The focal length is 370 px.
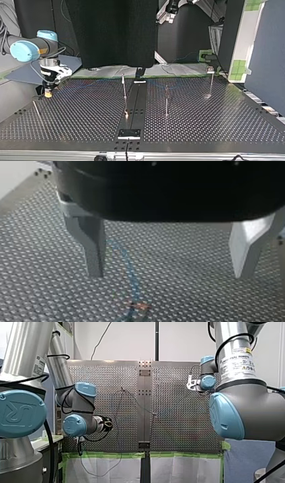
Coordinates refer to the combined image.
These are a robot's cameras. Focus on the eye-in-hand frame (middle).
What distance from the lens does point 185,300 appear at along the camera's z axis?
2.709 feet

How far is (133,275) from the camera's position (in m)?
0.86

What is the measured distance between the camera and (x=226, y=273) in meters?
0.94

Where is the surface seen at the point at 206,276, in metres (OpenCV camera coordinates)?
(0.156, 0.087, 0.910)

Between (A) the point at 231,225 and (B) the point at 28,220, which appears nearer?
(B) the point at 28,220

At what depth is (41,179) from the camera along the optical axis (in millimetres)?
1140

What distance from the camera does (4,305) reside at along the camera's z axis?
28.06 inches

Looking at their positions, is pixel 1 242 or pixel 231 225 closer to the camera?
pixel 1 242

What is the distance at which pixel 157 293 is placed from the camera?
82.7cm

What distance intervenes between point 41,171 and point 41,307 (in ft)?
1.93

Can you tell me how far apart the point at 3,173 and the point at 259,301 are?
140.2 cm

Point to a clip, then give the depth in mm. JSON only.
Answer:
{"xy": [140, 307], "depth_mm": 767}

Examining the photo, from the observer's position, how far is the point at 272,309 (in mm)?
860

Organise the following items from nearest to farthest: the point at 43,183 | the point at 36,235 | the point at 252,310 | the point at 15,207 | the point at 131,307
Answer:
1. the point at 131,307
2. the point at 252,310
3. the point at 36,235
4. the point at 15,207
5. the point at 43,183

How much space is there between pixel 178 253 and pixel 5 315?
1.487 feet

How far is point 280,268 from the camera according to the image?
1004mm

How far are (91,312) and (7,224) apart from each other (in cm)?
34.7

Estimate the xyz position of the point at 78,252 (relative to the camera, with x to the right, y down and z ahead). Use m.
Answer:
(-0.152, 0.026, 0.889)
